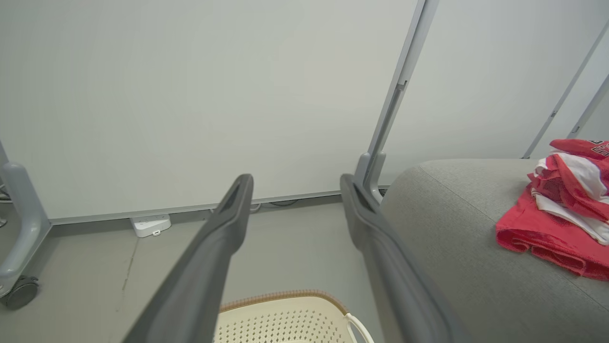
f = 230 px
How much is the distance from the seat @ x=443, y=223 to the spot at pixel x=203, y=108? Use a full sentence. The Euclidean distance from the seat @ x=443, y=223 to the spot at pixel x=203, y=108 measures 0.603 m.
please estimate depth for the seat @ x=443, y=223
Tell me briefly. The depth of the seat @ x=443, y=223 is 0.486 m.
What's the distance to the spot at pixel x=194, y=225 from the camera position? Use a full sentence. The depth at the spot at pixel x=194, y=225 is 0.724 m.
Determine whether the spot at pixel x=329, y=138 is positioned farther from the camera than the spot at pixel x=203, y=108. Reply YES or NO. YES
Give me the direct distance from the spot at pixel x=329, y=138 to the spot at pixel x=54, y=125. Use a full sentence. A string stretched from the spot at pixel x=329, y=138 to the spot at pixel x=54, y=125 would measure 0.672 m.
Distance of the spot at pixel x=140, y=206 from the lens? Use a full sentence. Along the camera's viewing axis, the spot at pixel x=140, y=206 is 0.628 m out.
